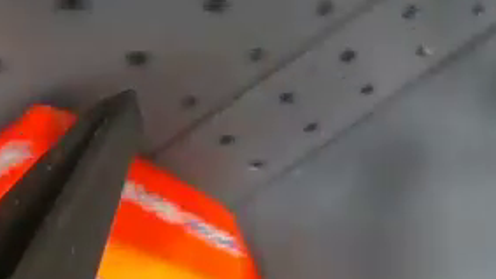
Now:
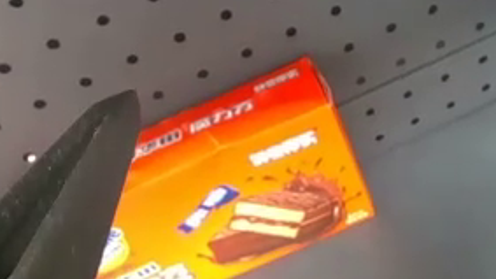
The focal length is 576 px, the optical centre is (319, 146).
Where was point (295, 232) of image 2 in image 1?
out of view
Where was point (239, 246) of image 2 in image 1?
out of view
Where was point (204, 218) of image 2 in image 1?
out of view
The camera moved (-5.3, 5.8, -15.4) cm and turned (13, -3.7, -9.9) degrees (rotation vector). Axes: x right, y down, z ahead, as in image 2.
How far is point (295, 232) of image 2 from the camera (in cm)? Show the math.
Match in image 1: out of view, so can't triangulate
Depth: about 33.9 cm
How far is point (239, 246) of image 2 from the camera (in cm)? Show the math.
Match in image 1: out of view, so can't triangulate
Depth: about 33.5 cm
